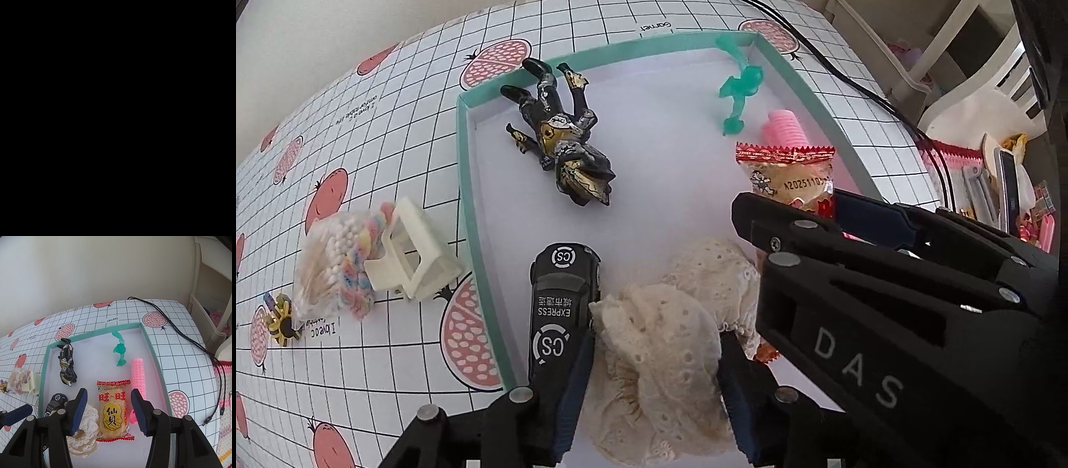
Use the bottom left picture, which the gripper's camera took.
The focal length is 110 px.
Relative to the camera, the teal-rimmed white tray at pixel (x=44, y=368) sits at a depth of 21 centimeters.
Seen from the camera, the red-and-yellow snack packet at pixel (x=113, y=409) lies at a depth of 14 centimeters.
The camera sees the spot at pixel (x=74, y=332) at a depth of 29 centimeters.
Compared with the pink roller at pixel (x=138, y=375), the spot at pixel (x=91, y=357) is farther from the lens by 6 centimeters.
In camera coordinates, the spot at pixel (x=151, y=392) has a depth of 17 centimeters.
In this photo, of the spot at pixel (x=148, y=437) and the spot at pixel (x=118, y=361), the one closer to the camera is the spot at pixel (x=148, y=437).
